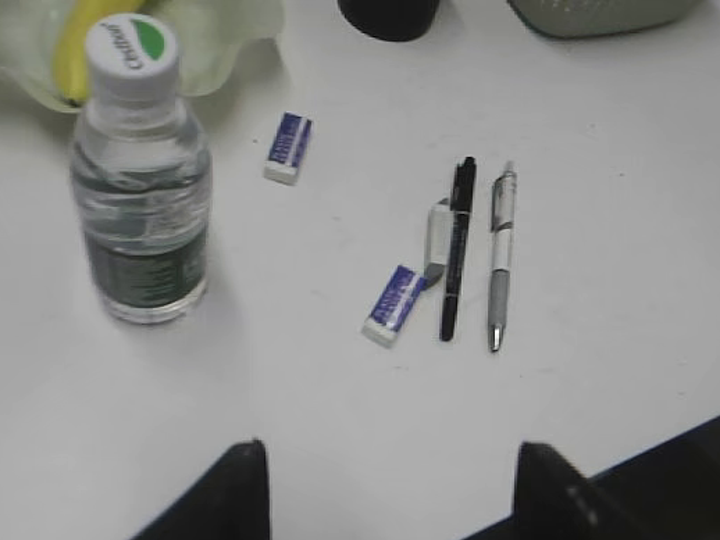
I need to line up with the eraser at (293, 135). How far sideways (centimetres)? No need to be exact. Number only. Count left as positive.
+6
Check: the silver pen at (506, 183) lies to the left of the end effector? Write 1 for yes and 0 for no.
0
Measured only along the gripper's pointing direction, how far away from the fingertips is the black pen at (466, 172) (centimetres)? No need to be exact. Number only.
36
In which lateral direction, left or right, does the black pen at (466, 172) sit relative to the gripper?
right
Camera view: the white cap at (129, 47) left or right of the gripper?
left
